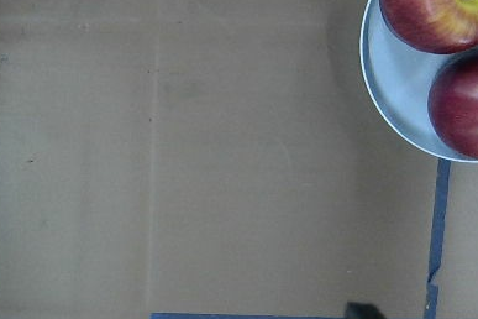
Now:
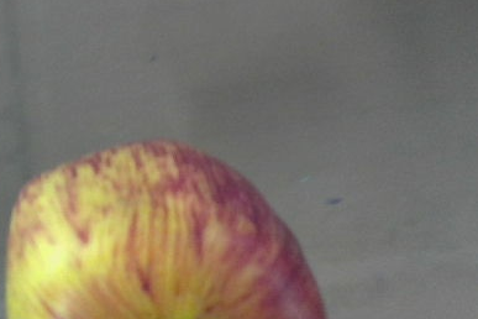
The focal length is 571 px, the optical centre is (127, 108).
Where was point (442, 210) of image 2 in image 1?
out of view
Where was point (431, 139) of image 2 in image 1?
out of view
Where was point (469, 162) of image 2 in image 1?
out of view
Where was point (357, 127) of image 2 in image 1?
out of view
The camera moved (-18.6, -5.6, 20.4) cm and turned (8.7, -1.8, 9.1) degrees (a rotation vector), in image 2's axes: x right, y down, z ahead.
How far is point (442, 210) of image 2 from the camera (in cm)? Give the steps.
Same point in image 1: out of view, so can't triangulate
Depth ≈ 24.9 cm
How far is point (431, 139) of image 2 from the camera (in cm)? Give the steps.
Same point in image 1: out of view, so can't triangulate
Depth ≈ 25.0 cm
